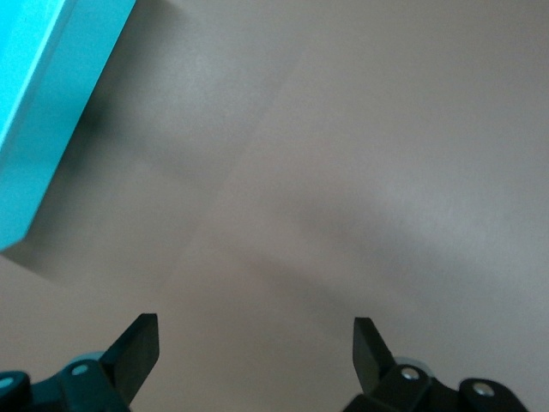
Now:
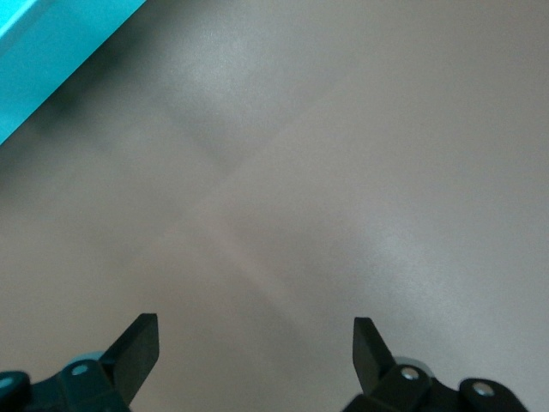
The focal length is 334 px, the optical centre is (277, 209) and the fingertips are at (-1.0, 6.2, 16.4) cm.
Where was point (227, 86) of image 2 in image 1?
[202, 99]
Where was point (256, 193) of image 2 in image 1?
[257, 183]
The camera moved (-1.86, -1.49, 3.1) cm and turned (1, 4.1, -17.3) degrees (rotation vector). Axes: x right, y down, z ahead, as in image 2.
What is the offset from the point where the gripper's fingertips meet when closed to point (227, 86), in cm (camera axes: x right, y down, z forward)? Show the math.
In image 1: (202, 99)
Lens distortion: small
With the camera's turn undone = (202, 99) rotated by (-1, -4.1, 17.3) degrees = (213, 83)
Parallax in x = 213 − 227 = -14 px
Pixels from centre = 213 − 277 = -64 px
Depth = (focal length × move right − pixels from centre × move ahead) ÷ parallax = (334 × (-1.86) − (-64) × 3.1) ÷ (-14) = (-621.24 − (-198.4)) ÷ (-14) = -422.84 ÷ (-14) = 30.2 cm
Right of the camera = (x − centre x) × depth ÷ focal length = (227 − 277) × 30.2 ÷ 334 = -4.5 cm
Down from the camera = (y − centre y) × depth ÷ focal length = (86 − 209) × 30.2 ÷ 334 = -11.1 cm
Offset = (right, down, depth) − fingertips = (-4.5, -11.1, 30.2) − (-1.0, 6.2, 16.4) = (-3.5, -17.3, 13.8) cm
Between the fingers? no
